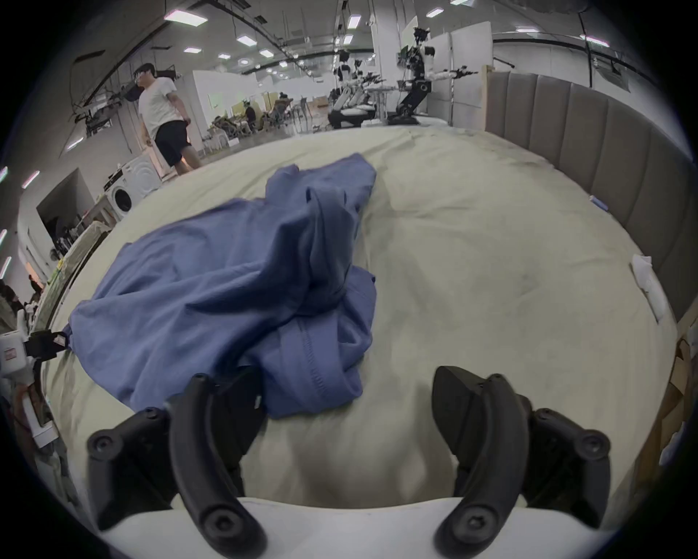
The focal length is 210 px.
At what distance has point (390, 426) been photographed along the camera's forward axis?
0.10 m

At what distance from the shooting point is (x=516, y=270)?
0.505 ft

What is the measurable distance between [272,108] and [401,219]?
6.89m

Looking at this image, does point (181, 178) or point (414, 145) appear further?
point (181, 178)

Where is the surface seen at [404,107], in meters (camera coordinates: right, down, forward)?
(0.638, -1.969, 1.761)

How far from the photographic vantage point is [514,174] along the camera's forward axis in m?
0.31

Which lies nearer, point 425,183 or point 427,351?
point 427,351

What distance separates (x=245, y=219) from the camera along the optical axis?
0.785 feet

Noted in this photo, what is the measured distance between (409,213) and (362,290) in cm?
11.3

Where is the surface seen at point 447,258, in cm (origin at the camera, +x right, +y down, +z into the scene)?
(8.9, -1.9, 17.2)

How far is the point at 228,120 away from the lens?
4.23 m

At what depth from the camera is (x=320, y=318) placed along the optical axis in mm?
172

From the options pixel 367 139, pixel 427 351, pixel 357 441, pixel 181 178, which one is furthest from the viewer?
pixel 181 178

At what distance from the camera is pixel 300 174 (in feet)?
1.16

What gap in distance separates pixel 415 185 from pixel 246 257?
0.25 m

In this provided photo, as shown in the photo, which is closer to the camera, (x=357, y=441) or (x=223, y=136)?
(x=357, y=441)

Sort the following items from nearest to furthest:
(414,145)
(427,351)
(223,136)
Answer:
(427,351)
(414,145)
(223,136)

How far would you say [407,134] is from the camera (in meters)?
0.56

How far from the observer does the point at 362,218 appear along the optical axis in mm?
224

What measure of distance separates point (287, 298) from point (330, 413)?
0.10 m

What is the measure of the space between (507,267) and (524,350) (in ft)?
0.27

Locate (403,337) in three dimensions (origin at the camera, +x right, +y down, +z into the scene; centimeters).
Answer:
(3.6, 3.8, 13.0)

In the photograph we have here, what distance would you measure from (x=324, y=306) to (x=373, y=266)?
0.05 meters
